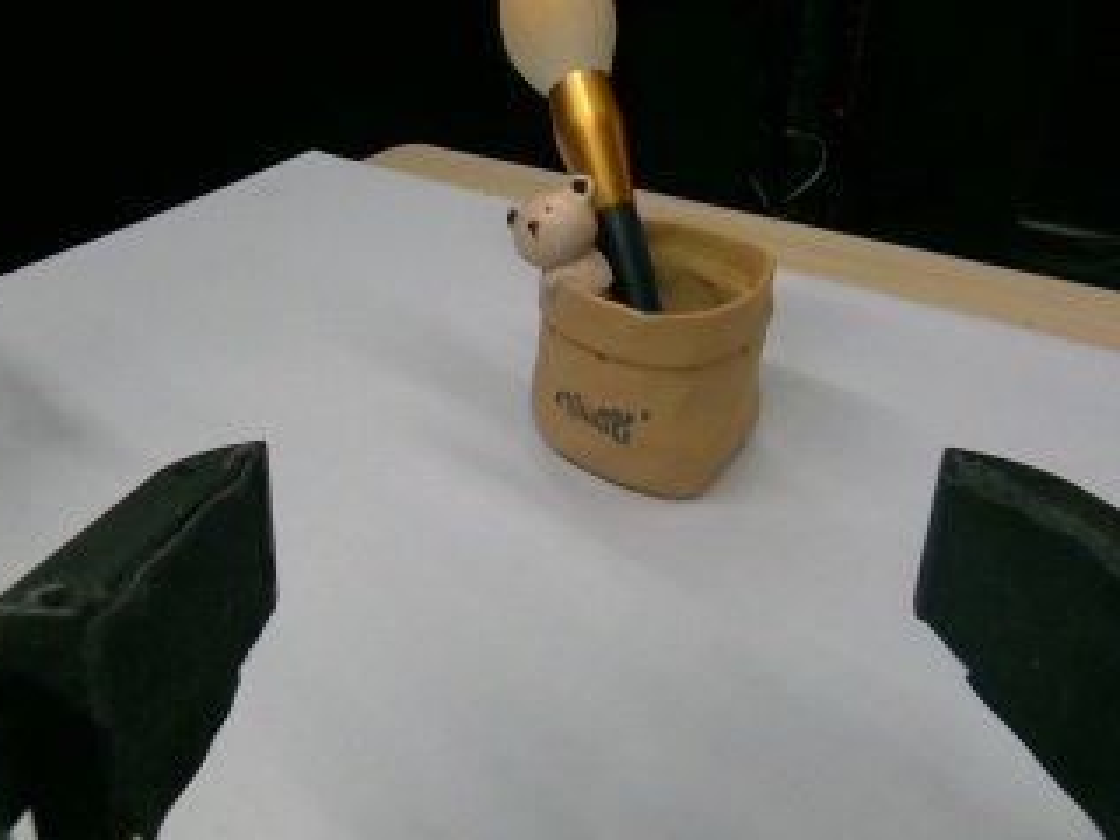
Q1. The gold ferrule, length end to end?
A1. about 0.047 m

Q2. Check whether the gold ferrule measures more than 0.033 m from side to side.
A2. no

